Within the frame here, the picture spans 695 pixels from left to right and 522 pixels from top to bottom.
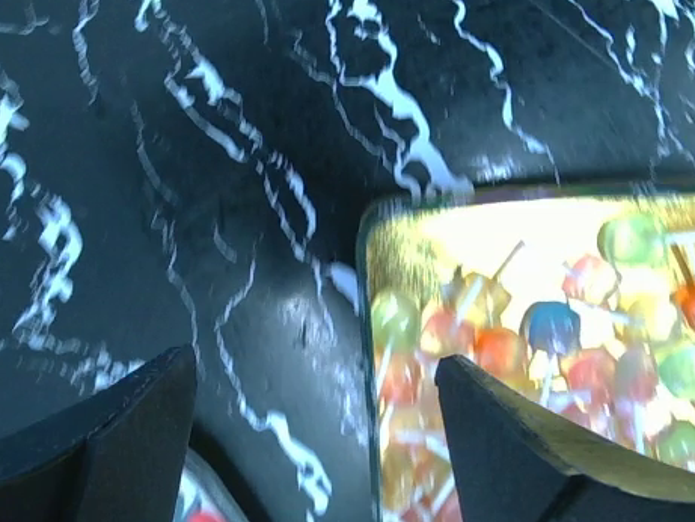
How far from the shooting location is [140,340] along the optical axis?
25.4 cm

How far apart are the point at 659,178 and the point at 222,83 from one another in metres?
0.176

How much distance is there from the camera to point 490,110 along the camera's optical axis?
0.233 m

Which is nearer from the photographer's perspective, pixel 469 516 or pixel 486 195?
pixel 469 516

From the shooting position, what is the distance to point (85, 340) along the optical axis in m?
0.255

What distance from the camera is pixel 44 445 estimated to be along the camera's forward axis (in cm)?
8.1

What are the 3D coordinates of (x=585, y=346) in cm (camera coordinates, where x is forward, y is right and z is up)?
(23.4, 9.4, -3.4)

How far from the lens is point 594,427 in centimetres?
23.9

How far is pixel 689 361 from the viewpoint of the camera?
234 mm

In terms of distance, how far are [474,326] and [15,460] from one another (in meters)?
0.187

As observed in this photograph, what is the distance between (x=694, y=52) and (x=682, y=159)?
3.9 cm

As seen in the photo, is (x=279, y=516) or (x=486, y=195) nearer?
(x=486, y=195)

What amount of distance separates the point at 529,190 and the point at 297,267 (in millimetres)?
99

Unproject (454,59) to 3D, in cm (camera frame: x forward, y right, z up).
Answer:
(23.0, 4.1, 7.7)

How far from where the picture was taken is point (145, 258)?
0.811ft

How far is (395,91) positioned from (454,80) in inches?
0.90

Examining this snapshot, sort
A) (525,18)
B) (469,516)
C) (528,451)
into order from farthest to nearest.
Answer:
(525,18)
(469,516)
(528,451)

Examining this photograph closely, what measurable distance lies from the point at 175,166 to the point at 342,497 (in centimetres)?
16.4

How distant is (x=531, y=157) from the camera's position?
235 millimetres

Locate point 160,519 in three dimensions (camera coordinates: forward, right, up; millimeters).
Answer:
(114, -38, -52)

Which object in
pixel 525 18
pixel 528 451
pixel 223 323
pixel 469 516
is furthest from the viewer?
pixel 223 323

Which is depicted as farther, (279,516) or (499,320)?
(279,516)

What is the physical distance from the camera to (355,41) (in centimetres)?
22.9
